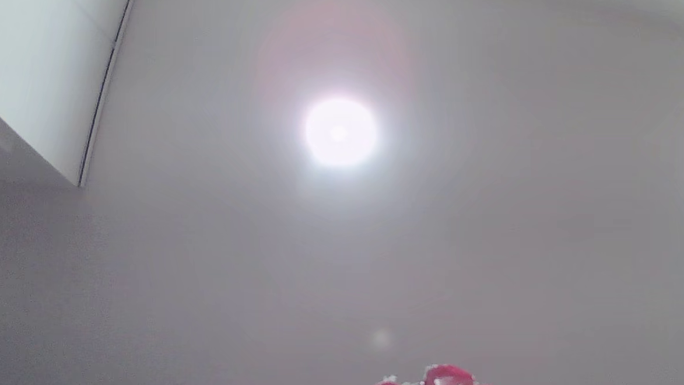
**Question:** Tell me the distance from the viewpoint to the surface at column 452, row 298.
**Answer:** 1.59 metres

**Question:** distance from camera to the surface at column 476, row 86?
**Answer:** 1.75 metres

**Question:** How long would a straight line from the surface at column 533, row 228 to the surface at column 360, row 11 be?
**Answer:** 0.71 metres

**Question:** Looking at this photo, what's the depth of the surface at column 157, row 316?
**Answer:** 1.58 metres

